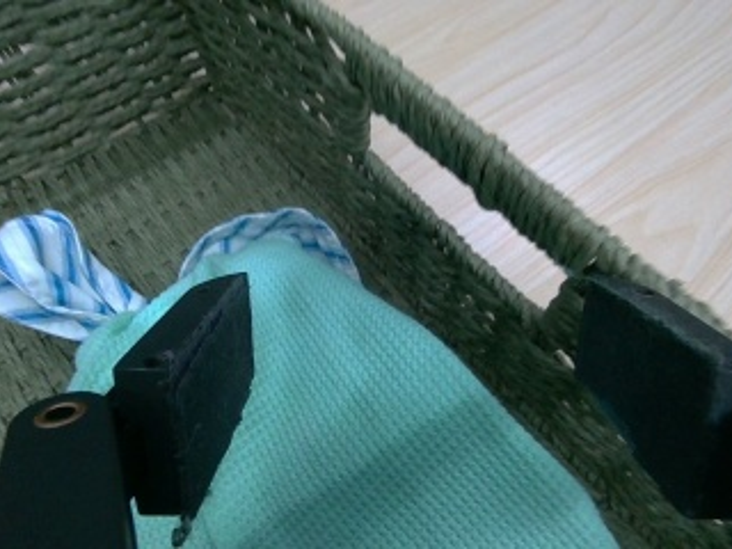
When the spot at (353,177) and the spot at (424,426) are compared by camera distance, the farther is the spot at (353,177).
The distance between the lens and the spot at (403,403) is 140 mm.
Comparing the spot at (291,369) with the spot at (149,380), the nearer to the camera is the spot at (149,380).
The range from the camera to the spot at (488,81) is 299 mm.
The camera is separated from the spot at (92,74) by 242 mm.
